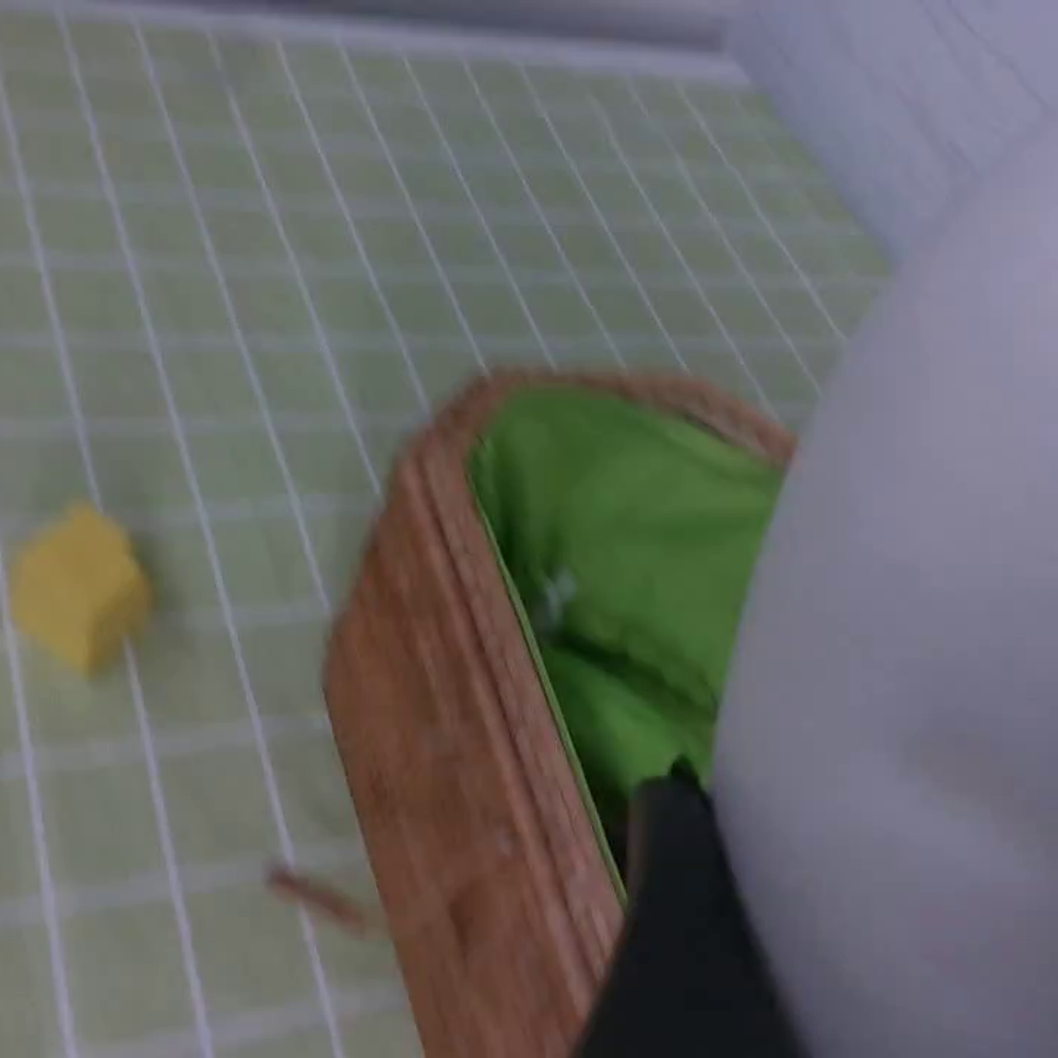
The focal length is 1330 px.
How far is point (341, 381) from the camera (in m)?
0.676
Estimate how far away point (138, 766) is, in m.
0.496
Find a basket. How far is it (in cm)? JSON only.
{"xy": [498, 894], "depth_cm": 37.6}
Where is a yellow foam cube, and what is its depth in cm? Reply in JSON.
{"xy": [80, 585], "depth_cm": 49.3}
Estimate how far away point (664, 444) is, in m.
0.500
